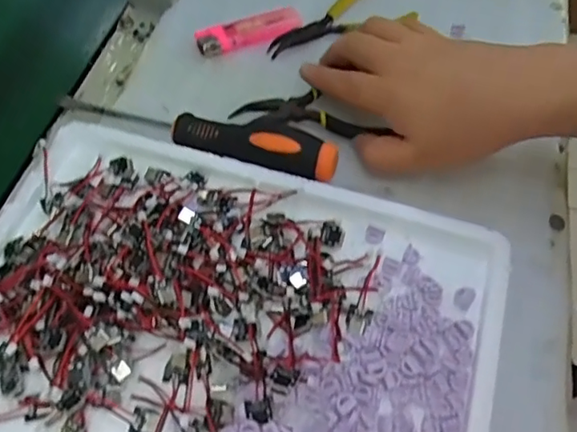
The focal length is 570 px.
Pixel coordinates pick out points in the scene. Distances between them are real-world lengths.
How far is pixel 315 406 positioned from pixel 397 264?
0.293ft

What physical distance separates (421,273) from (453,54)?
0.134 m

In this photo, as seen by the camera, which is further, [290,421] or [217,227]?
[217,227]

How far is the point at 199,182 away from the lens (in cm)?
33.7

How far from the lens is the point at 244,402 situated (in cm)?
26.4

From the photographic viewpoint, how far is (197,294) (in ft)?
0.947

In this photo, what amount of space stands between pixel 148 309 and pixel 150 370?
0.029m

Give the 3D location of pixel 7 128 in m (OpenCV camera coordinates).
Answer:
(-0.292, -0.091, 0.589)

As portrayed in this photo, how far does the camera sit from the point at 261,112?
377 millimetres

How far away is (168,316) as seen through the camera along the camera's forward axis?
28.1 centimetres

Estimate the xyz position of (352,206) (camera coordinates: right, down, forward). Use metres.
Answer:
(0.036, -0.006, 0.324)

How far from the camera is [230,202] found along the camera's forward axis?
329 millimetres

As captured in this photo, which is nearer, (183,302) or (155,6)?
(183,302)

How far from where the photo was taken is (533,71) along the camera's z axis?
32.1 centimetres

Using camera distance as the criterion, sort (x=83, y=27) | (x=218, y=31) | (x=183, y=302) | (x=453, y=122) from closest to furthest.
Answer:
(x=183, y=302) → (x=453, y=122) → (x=218, y=31) → (x=83, y=27)

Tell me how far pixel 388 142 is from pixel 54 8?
39.4cm

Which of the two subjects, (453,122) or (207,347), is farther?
(453,122)

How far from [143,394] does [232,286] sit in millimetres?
68

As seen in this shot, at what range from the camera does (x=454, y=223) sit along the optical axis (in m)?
0.317

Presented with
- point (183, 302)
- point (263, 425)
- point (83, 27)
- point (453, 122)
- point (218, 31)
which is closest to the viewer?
point (263, 425)

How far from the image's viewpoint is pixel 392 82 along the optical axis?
0.337 m

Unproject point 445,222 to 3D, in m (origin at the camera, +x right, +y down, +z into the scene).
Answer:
(0.088, 0.003, 0.317)

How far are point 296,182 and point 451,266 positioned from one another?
0.321ft
